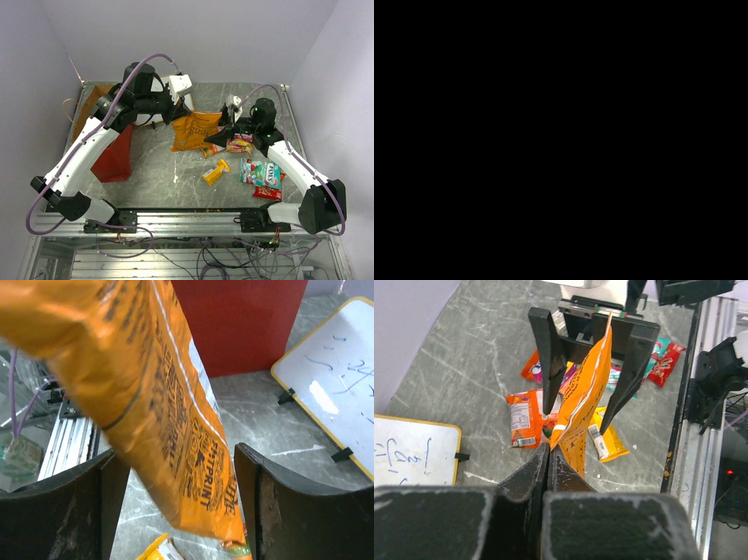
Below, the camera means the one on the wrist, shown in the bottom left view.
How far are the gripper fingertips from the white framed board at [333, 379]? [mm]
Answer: 390 mm
